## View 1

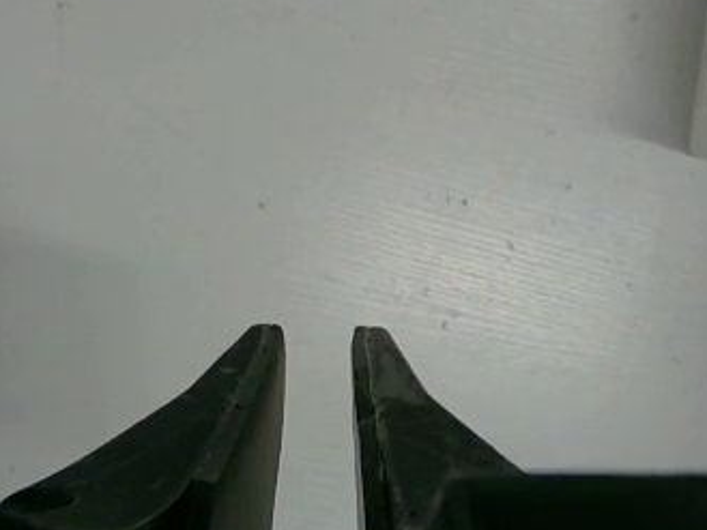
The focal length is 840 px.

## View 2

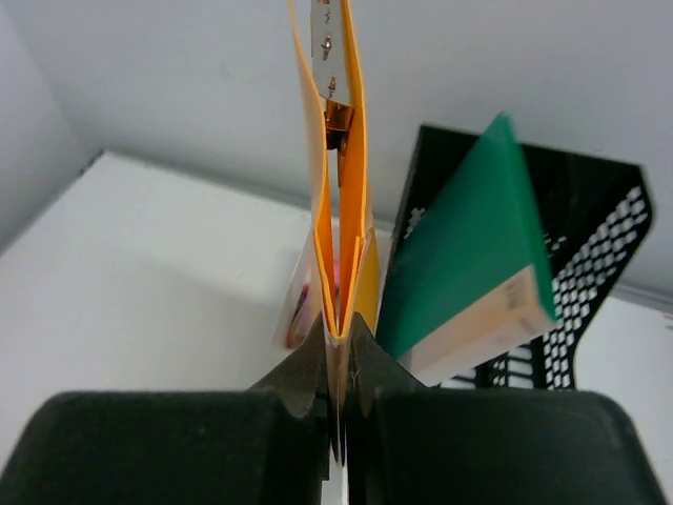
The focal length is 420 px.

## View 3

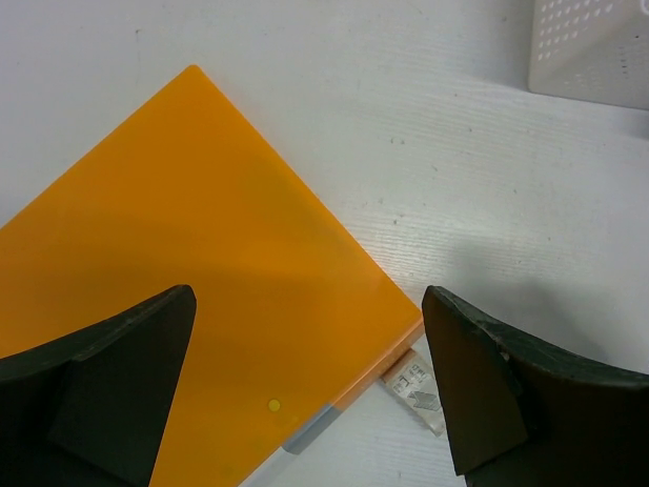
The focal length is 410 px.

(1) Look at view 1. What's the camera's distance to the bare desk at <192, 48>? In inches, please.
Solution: ~14.7 inches.
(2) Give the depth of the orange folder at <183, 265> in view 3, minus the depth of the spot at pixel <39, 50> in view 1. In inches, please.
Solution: -3.7 inches.
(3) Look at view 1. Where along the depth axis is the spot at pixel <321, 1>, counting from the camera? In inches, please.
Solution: ~15.1 inches.
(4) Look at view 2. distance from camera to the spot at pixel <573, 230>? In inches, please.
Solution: ~22.1 inches.
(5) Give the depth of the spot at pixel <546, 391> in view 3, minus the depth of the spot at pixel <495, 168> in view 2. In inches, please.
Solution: -14.0 inches.
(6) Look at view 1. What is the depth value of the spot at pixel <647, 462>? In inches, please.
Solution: ~16.2 inches.
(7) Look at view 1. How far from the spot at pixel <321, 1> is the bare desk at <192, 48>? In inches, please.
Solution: ~2.5 inches.
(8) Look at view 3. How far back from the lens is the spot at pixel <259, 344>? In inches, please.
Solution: ~10.6 inches.
